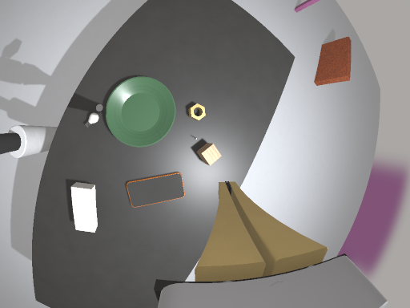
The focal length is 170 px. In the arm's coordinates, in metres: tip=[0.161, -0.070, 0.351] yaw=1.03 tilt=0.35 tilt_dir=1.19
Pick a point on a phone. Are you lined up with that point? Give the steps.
Phone: pixel (155, 189)
Where the gripper would land: (173, 154)
Gap right in the image ~ -0.054 m
Gap up in the image ~ -0.089 m
Image right, in the arm's axes = (cos(yaw), sin(yaw)) = (cos(1.03), sin(1.03)) = (0.515, 0.857)
Image up, in the arm's axes = (-sin(yaw), cos(yaw)) = (-0.857, 0.515)
Move = gap right * image right + gap up * image up = -0.054 * (0.515, 0.857) + (-0.089) * (-0.857, 0.515) = (0.048, -0.092) m
New position = tip + move = (0.161, -0.070) + (0.048, -0.092) = (0.209, -0.162) m
Length of the move = sqrt(0.048**2 + (-0.092)**2) = 0.104 m
Lined up (within 0.02 m)? 0.104 >= 0.02, so no
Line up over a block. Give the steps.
Block: pixel (84, 207)
Where the gripper would land: (173, 154)
Gap right in the image ~ -0.244 m
Gap up in the image ~ -0.114 m
Image right, in the arm's axes = (cos(yaw), sin(yaw)) = (cos(1.03), sin(1.03)) = (0.515, 0.857)
Image up, in the arm's axes = (-sin(yaw), cos(yaw)) = (-0.857, 0.515)
Move = gap right * image right + gap up * image up = -0.244 * (0.515, 0.857) + (-0.114) * (-0.857, 0.515) = (-0.028, -0.268) m
New position = tip + move = (0.161, -0.070) + (-0.028, -0.268) = (0.133, -0.338) m
Length of the move = sqrt((-0.028)**2 + (-0.268)**2) = 0.269 m
Lined up to begin with (within 0.02 m)? 0.269 >= 0.02, so no
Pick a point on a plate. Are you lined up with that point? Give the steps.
Plate: pixel (140, 111)
Where the gripper would land: (173, 154)
Gap right in the image ~ -0.086 m
Gap up in the image ~ 0.110 m
Image right, in the arm's axes = (cos(yaw), sin(yaw)) = (cos(1.03), sin(1.03)) = (0.515, 0.857)
Image up, in the arm's axes = (-sin(yaw), cos(yaw)) = (-0.857, 0.515)
Move = gap right * image right + gap up * image up = -0.086 * (0.515, 0.857) + 0.110 * (-0.857, 0.515) = (-0.139, -0.017) m
New position = tip + move = (0.161, -0.070) + (-0.139, -0.017) = (0.022, -0.087) m
Length of the move = sqrt((-0.139)**2 + (-0.017)**2) = 0.140 m
Lined up (within 0.02 m)? 0.140 >= 0.02, so no
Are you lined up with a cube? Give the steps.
Cube: pixel (209, 153)
Where the gripper would land: (173, 154)
Gap right in the image ~ 0.083 m
Gap up in the image ~ 0.003 m
Image right, in the arm's axes = (cos(yaw), sin(yaw)) = (cos(1.03), sin(1.03)) = (0.515, 0.857)
Image up, in the arm's axes = (-sin(yaw), cos(yaw)) = (-0.857, 0.515)
Move = gap right * image right + gap up * image up = 0.083 * (0.515, 0.857) + 0.003 * (-0.857, 0.515) = (0.040, 0.073) m
New position = tip + move = (0.161, -0.070) + (0.040, 0.073) = (0.201, 0.003) m
Length of the move = sqrt(0.040**2 + 0.073**2) = 0.083 m
Lined up (within 0.02 m)? 0.083 >= 0.02, so no
